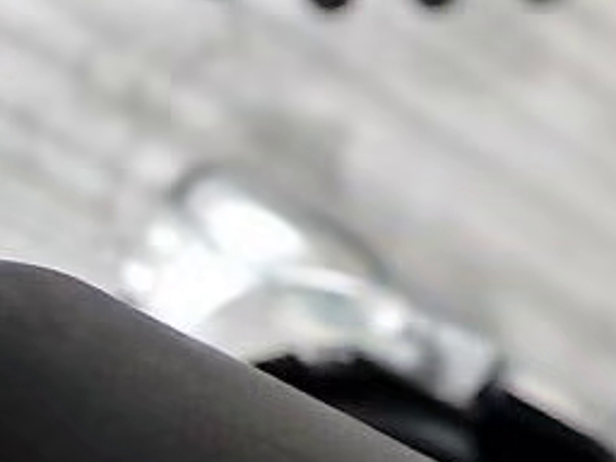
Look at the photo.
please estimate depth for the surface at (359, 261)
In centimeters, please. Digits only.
61.8
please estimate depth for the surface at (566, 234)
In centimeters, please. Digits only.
66.0
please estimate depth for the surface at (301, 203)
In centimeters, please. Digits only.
60.5
